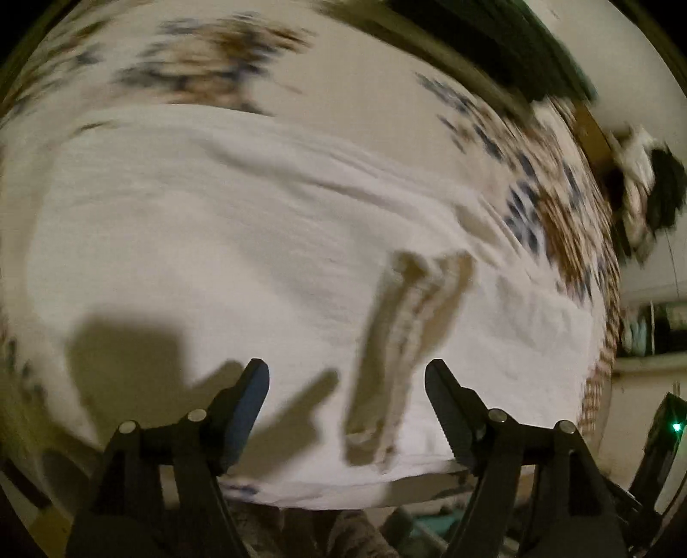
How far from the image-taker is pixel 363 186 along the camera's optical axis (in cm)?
16.5

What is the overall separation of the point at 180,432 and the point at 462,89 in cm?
40.0

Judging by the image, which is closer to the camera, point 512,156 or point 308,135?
point 308,135

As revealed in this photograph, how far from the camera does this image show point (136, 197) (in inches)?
4.47

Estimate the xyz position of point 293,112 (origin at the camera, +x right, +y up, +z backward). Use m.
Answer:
(-0.038, 0.128, -0.154)

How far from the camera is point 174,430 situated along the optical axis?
0.06 metres

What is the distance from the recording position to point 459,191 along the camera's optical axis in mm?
194

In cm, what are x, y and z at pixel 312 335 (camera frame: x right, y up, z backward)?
(-2.0, -2.5, -14.4)

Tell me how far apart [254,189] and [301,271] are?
57 mm

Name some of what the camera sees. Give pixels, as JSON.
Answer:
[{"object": "dark green band", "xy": [507, 38]}, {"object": "shelf", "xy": [652, 326]}, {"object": "small green light", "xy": [676, 427]}]

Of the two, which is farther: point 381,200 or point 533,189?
point 533,189

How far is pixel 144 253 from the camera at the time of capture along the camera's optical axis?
11.6 centimetres

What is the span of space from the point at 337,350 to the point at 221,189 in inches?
4.62

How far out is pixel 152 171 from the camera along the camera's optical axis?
0.383 ft

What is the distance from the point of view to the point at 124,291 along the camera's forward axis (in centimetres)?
11.1

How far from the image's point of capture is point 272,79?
0.15 metres

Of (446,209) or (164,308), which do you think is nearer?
(164,308)

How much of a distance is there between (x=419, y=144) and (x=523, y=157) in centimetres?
19.2
